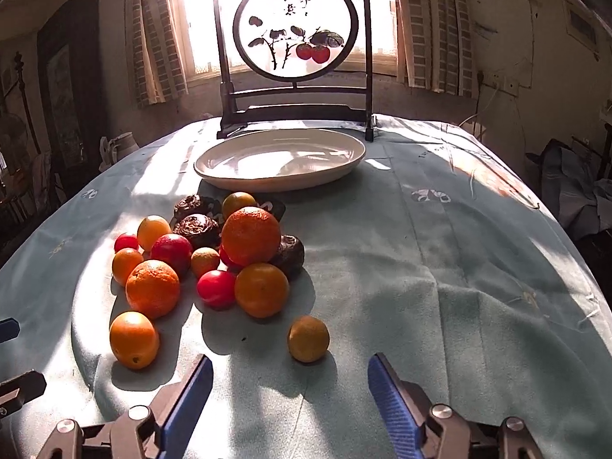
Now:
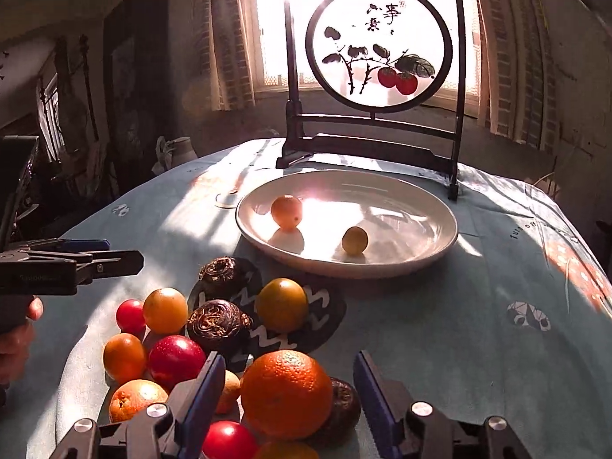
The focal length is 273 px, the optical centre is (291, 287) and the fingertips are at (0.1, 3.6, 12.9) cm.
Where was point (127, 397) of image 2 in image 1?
[140, 269]
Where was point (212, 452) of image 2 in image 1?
[206, 291]
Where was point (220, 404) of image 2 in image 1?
[206, 268]
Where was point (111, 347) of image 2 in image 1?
[117, 256]
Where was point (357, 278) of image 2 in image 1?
[290, 187]
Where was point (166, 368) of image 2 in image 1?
[163, 255]
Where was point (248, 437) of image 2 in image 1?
[230, 274]
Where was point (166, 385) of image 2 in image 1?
[166, 261]
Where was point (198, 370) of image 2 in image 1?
[188, 252]
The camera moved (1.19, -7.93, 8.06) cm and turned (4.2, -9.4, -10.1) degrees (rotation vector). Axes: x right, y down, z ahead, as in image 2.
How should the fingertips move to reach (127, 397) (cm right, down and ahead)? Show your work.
Same point in image 1: (140, 269)
Lens distortion: too large to triangulate
Depth ≈ 12.6 cm
Right of the camera ≈ -9.3 cm
Down from the camera ≈ 6.2 cm
From the fingertips = (right, down, depth) - fingertips = (-9.3, 6.2, 12.6) - (0.1, 3.6, 12.9) = (-9.4, 2.6, -0.3) cm
Would closing now pinch that exact spot? no
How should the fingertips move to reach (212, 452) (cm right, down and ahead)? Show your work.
Same point in image 1: (206, 291)
Lens distortion: too large to triangulate
Depth ≈ 12.2 cm
Right of the camera ≈ -4.2 cm
Down from the camera ≈ 8.8 cm
From the fingertips = (right, down, depth) - fingertips = (-4.2, 8.8, 12.2) - (0.1, 3.6, 12.9) = (-4.3, 5.2, -0.7) cm
Would closing now pinch that exact spot? no
